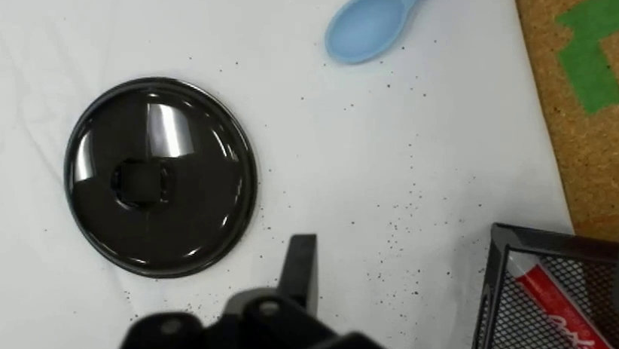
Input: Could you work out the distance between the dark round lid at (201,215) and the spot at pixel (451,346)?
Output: about 17.0 cm
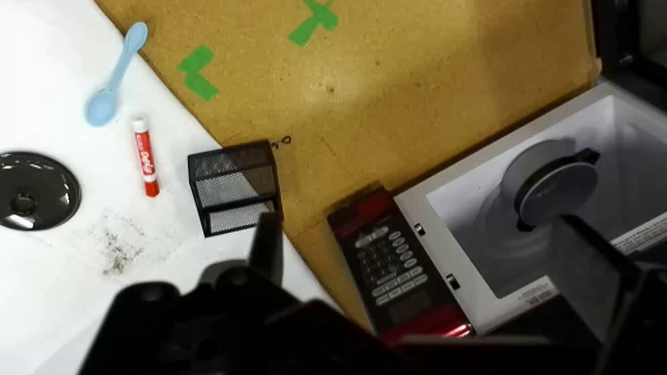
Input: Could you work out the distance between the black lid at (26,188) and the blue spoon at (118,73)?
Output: about 19.7 cm
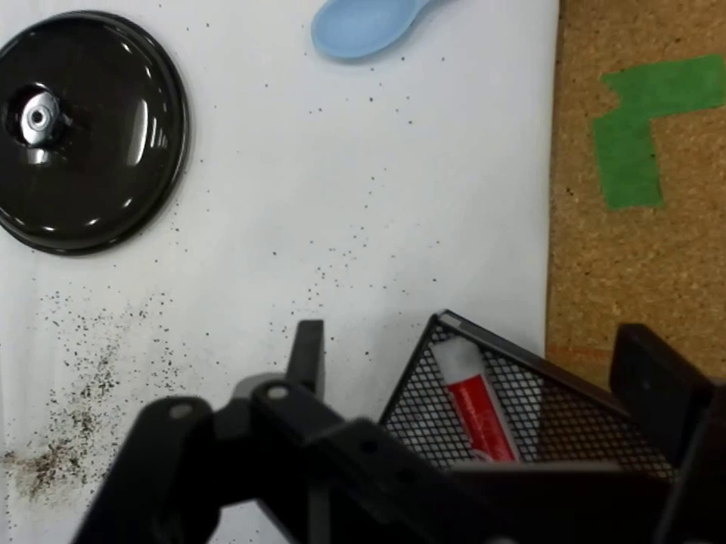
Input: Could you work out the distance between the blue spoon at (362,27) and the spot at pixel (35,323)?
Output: about 21.8 cm
